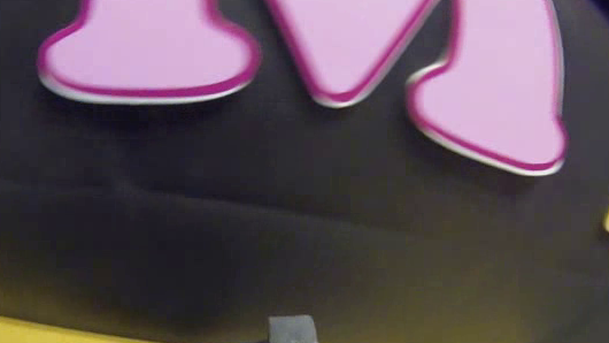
Q1. Which is the closer of the two, the spot at pixel (182, 81) or the spot at pixel (192, 245)?
A1. the spot at pixel (182, 81)

Q2. Find the distance between the spot at pixel (216, 279) and the camera.
A2. about 29.1 cm

Q3. Could you tell me how far apart the spot at pixel (351, 90) and the spot at pixel (254, 208) really are?
A3. about 11.4 cm

Q4. Given 30 cm, is the spot at pixel (351, 90) nearer the camera than that?
A4. yep

Q5. What depth does the camera see the spot at pixel (2, 183) at?
A5. about 20.0 cm

Q6. camera to the spot at pixel (387, 258) distance pls
A6. about 31.0 cm

Q7. distance camera the spot at pixel (254, 208)
A7. about 25.6 cm

Q8. Any idea how far the spot at pixel (216, 279) is from the spot at pixel (192, 245)?
A8. about 4.9 cm

